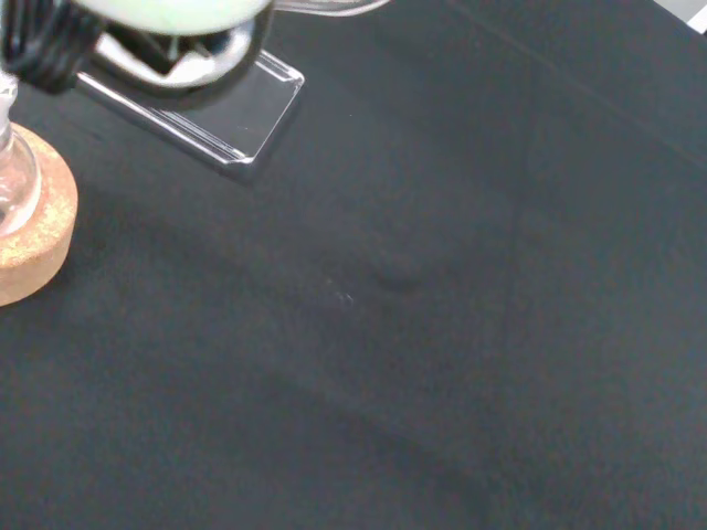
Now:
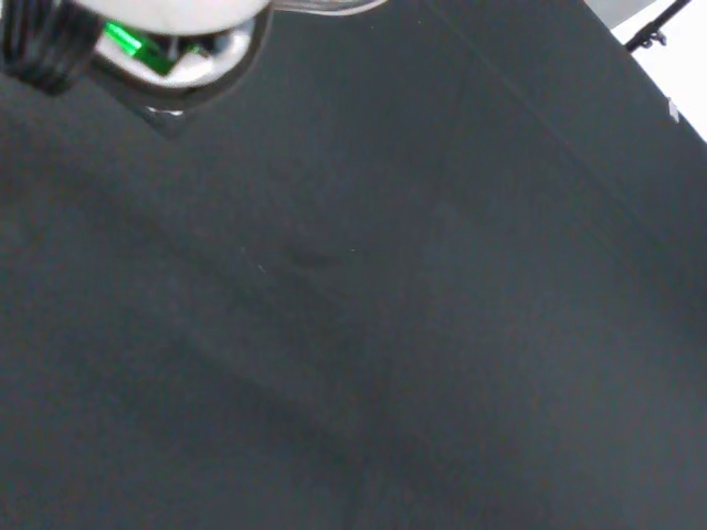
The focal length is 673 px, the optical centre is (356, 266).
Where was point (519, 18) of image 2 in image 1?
[584, 17]
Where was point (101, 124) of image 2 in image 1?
[179, 182]
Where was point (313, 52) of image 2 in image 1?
[373, 85]
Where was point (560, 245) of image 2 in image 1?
[671, 236]
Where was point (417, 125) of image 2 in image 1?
[490, 137]
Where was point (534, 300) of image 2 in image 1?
[651, 297]
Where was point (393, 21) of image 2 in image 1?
[451, 43]
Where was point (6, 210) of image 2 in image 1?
[100, 273]
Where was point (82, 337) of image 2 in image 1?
[182, 383]
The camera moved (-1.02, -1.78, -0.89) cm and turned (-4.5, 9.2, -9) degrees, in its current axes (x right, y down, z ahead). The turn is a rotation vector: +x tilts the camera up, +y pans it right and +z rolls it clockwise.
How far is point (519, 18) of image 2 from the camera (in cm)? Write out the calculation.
In image 1: (584, 17)
Lens distortion: small
Corrected for the turn = (584, 17) rotated by (4.5, -9.2, 9) degrees = (513, -2)
Disparity in y = -2 - 18 = -20 px
Pixels from centre = -2 - 266 = -268 px
Depth = (focal length * move down - pixels from centre * move ahead) / disparity = (673 * (-1.78) - (-268) * (-0.89)) / (-20) = (-1197.94 - 238.52) / (-20) = -1436.46 / (-20) = 71.8 cm
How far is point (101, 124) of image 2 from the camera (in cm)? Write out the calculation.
In image 1: (179, 182)
Lens distortion: small
Corrected for the turn = (179, 182) rotated by (4.5, -9.2, 9) degrees = (75, 84)
Disparity in y = 84 - 124 = -40 px
Pixels from centre = 84 - 266 = -182 px
Depth = (focal length * move down - pixels from centre * move ahead) / disparity = (673 * (-1.78) - (-182) * (-0.89)) / (-40) = (-1197.94 - 161.98) / (-40) = -1359.92 / (-40) = 34.0 cm
